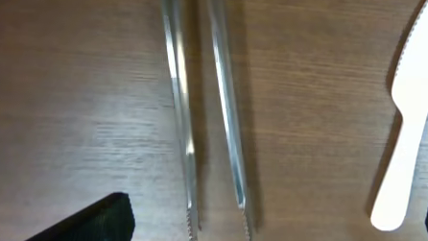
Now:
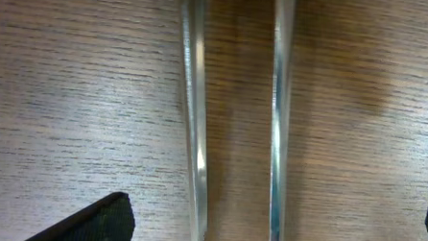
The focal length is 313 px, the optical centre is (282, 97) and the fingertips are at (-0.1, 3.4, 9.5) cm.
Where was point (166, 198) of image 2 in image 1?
[168, 164]
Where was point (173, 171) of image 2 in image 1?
[171, 142]
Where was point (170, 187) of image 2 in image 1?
[170, 155]
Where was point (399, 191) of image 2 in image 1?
[323, 150]
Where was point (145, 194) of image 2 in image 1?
[153, 161]
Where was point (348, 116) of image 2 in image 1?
[276, 96]
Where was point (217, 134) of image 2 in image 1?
[197, 114]
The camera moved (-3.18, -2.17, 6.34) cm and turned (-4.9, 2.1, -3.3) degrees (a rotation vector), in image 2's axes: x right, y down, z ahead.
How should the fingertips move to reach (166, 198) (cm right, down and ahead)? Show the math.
In image 1: (168, 164)
Lens distortion: small
With the camera's turn undone = (168, 164) rotated by (4.9, -2.1, 3.3) degrees = (154, 130)
Disparity in y = 130 − 198 = -68 px
Pixels from centre = 130 − 97 = 33 px
Depth = (focal length × move down − pixels from centre × move ahead) / disparity = (313 × (-2.17) − 33 × 6.34) / (-68) = (-679.21 − 209.22) / (-68) = -888.43 / (-68) = 13.1 cm
Right of the camera = (x − centre x) × depth / focal length = (166 − 282) × 13.1 / 313 = -4.9 cm
Down from the camera = (y − centre y) × depth / focal length = (198 − 97) × 13.1 / 313 = 4.2 cm
From the fingertips = (right, down, depth) − fingertips = (-4.9, 4.2, 13.1) − (-0.1, 3.4, 9.5) = (-4.8, 0.8, 3.6) cm
Would closing now pinch that exact spot? no
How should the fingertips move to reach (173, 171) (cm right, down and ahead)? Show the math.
In image 1: (171, 142)
Lens distortion: small
With the camera's turn undone = (171, 142) rotated by (4.9, -2.1, 3.3) degrees = (157, 109)
Disparity in y = 109 − 171 = -62 px
Pixels from centre = 109 − 97 = 12 px
Depth = (focal length × move down − pixels from centre × move ahead) / disparity = (313 × (-2.17) − 12 × 6.34) / (-62) = (-679.21 − 76.08) / (-62) = -755.29 / (-62) = 12.2 cm
Right of the camera = (x − centre x) × depth / focal length = (173 − 282) × 12.2 / 313 = -4.2 cm
Down from the camera = (y − centre y) × depth / focal length = (171 − 97) × 12.2 / 313 = 2.9 cm
From the fingertips = (right, down, depth) − fingertips = (-4.2, 2.9, 12.2) − (-0.1, 3.4, 9.5) = (-4.1, -0.5, 2.7) cm
Would closing now pinch that exact spot? no
